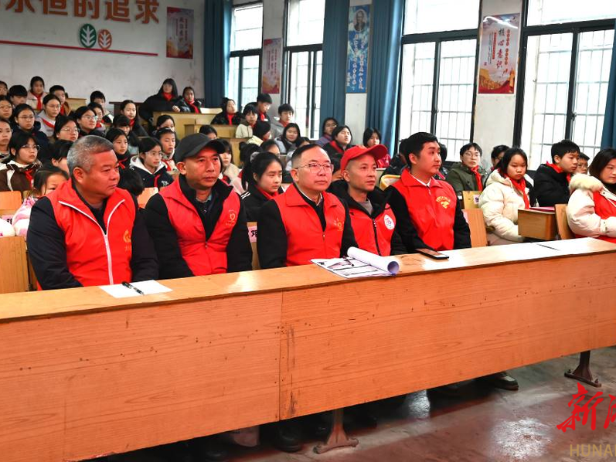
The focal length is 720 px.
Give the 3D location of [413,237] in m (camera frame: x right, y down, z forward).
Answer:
(0.50, 0.03, 3.47)

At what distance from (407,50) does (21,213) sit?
6.82 meters

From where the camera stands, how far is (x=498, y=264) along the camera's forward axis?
9.18 ft

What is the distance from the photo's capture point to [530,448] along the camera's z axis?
268cm

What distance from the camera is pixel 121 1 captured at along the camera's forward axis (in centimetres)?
1221

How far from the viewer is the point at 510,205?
195 inches

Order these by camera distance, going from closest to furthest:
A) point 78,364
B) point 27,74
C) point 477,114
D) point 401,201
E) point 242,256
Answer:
1. point 78,364
2. point 242,256
3. point 401,201
4. point 477,114
5. point 27,74

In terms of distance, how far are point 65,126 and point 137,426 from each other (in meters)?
4.35

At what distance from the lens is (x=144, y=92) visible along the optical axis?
1271 cm

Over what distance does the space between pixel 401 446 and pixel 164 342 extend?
3.43 feet

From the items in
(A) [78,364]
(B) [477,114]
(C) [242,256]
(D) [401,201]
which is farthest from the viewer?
(B) [477,114]

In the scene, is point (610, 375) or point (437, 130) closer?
point (610, 375)

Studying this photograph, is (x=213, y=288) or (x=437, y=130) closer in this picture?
(x=213, y=288)

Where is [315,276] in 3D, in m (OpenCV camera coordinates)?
(0.03, 0.15, 2.46)

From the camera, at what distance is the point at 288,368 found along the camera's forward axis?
235 cm

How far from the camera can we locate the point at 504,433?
2.80 m

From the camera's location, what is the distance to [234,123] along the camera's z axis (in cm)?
997

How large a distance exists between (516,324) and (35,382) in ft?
6.12

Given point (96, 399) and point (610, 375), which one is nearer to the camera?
point (96, 399)

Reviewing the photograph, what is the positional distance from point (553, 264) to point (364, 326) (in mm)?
968

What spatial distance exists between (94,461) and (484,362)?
150cm

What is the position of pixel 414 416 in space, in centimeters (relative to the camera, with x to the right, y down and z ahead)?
(43, 75, 292)

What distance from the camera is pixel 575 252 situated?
10.1 ft
